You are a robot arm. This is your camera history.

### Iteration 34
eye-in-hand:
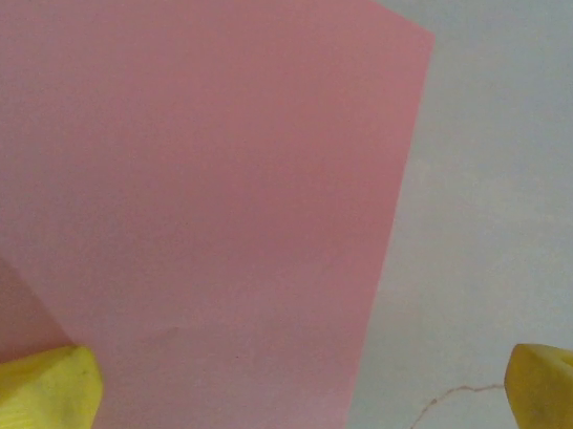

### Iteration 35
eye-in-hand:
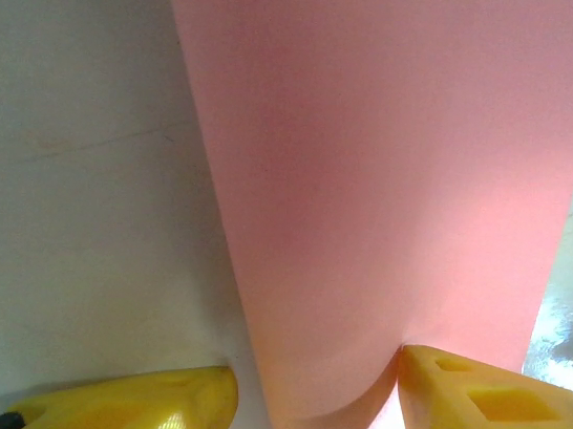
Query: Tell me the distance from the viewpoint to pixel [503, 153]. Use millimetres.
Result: 88 mm
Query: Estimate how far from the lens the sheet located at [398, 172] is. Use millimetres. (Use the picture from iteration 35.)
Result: 80 mm
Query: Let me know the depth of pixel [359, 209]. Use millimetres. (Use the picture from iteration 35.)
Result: 80 mm

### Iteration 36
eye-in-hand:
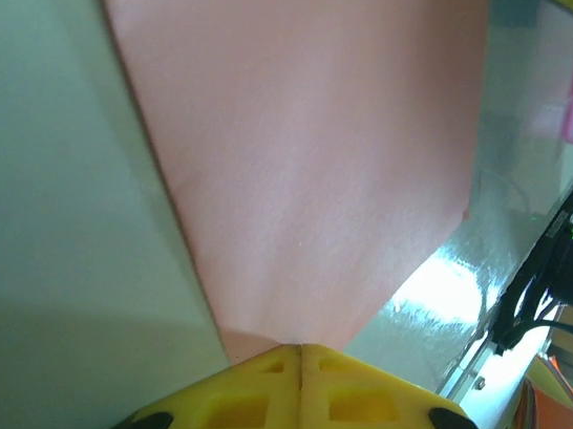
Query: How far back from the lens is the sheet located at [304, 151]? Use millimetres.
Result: 71 mm
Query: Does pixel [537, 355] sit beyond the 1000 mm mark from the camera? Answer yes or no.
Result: no
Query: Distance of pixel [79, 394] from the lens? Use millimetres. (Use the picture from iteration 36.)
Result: 56 mm

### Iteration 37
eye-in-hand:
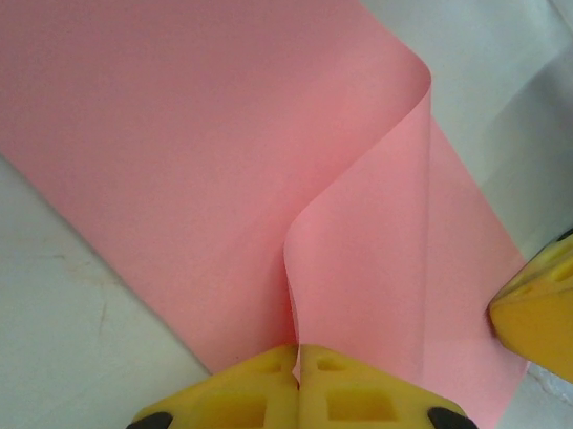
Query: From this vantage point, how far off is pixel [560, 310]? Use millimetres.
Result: 108 mm
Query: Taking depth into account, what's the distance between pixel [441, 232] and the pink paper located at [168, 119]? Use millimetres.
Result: 87 mm
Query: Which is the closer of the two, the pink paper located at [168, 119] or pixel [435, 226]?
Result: the pink paper located at [168, 119]
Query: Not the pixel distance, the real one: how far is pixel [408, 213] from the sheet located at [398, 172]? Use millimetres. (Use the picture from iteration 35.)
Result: 11 mm
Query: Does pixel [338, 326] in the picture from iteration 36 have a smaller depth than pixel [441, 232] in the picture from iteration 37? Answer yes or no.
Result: yes
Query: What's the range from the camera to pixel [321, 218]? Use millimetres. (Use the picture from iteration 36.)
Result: 82 mm
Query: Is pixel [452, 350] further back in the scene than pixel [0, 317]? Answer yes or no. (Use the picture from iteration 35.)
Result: yes
